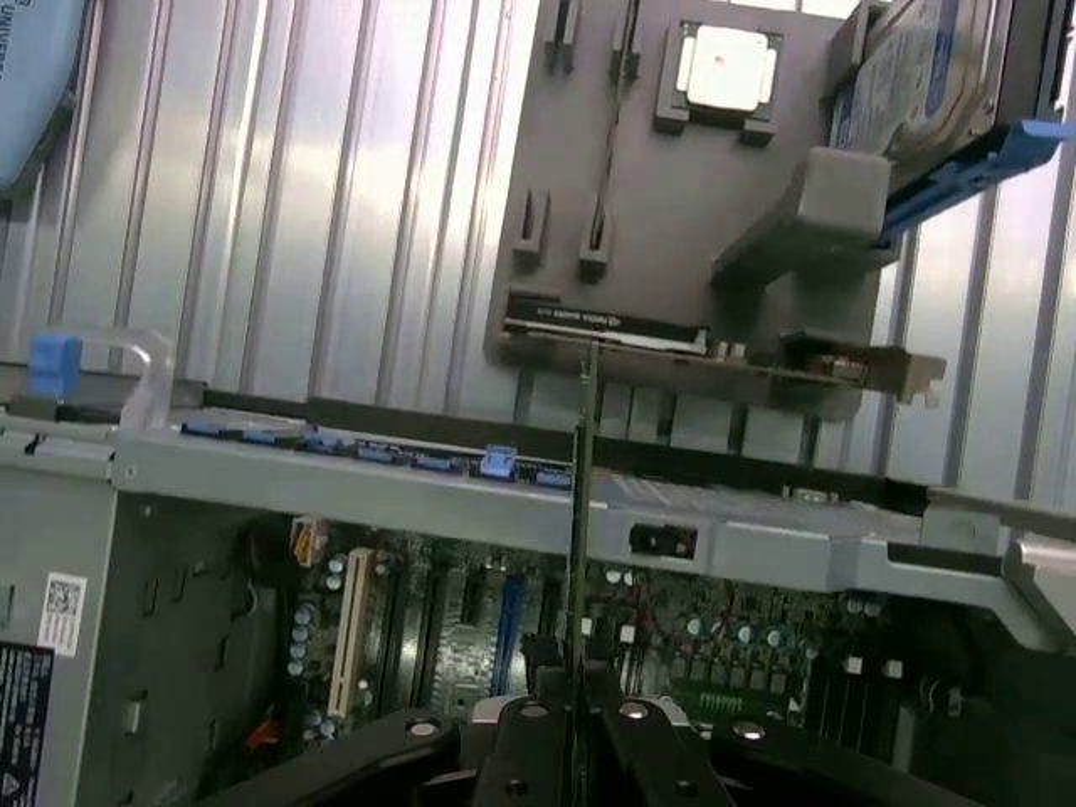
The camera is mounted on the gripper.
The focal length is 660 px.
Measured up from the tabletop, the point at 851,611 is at 2.4 centimetres.
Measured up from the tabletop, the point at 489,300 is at 0.0 centimetres.
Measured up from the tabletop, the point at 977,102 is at 14.7 centimetres.
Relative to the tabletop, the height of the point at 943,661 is 4.9 centimetres.
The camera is 36.8 centimetres above the tabletop.
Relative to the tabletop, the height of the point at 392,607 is 1.7 centimetres.
